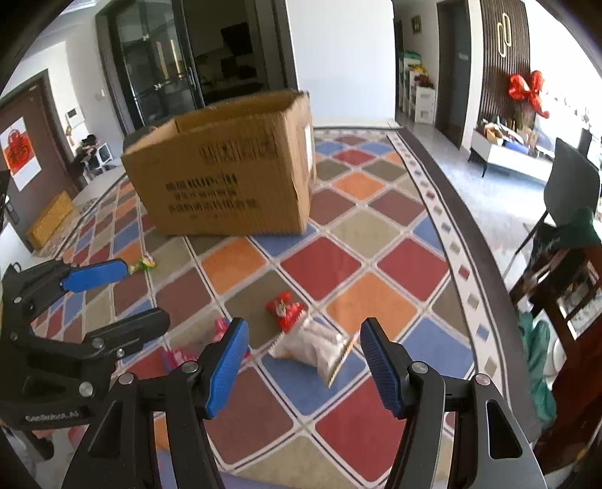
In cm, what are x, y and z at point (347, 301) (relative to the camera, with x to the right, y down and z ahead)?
(4.1, 4.0, 21.7)

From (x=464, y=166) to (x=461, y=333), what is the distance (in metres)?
2.414

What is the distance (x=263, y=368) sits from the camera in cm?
18.1

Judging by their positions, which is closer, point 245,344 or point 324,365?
point 245,344

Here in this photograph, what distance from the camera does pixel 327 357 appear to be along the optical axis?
15.7cm

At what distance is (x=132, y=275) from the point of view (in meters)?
0.274

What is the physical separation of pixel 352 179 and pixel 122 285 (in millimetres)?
397

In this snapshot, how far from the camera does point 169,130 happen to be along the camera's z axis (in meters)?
0.293

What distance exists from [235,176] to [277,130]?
0.228 feet

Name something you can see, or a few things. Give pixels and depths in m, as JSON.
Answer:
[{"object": "white packet", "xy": [314, 348], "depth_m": 0.163}]

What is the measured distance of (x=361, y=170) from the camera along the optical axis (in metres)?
0.376

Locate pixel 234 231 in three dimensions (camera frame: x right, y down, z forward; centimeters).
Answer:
(-8.9, -3.5, 28.8)

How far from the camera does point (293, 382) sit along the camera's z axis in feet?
0.554

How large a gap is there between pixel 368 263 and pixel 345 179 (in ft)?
0.585

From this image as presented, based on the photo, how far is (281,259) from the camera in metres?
0.261

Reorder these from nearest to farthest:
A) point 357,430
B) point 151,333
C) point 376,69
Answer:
1. point 151,333
2. point 357,430
3. point 376,69

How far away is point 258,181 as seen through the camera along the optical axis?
222 millimetres

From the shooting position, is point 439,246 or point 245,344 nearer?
point 245,344
